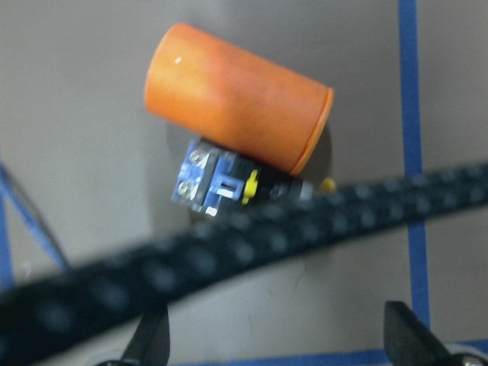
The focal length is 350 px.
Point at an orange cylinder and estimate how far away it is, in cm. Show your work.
Pixel: (249, 104)
Opposite edges: (152, 62), (319, 135)
Span in pixels = √((319 - 152)² + (135 - 62)²) = 182 px
True span ≈ 8.0 cm
Depth = focal length × true span / span in pixels = 350 × 8.0 / 182 = 15.4 cm
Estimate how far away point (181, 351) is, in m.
0.21
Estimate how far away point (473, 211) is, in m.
0.20
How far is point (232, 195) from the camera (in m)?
0.17
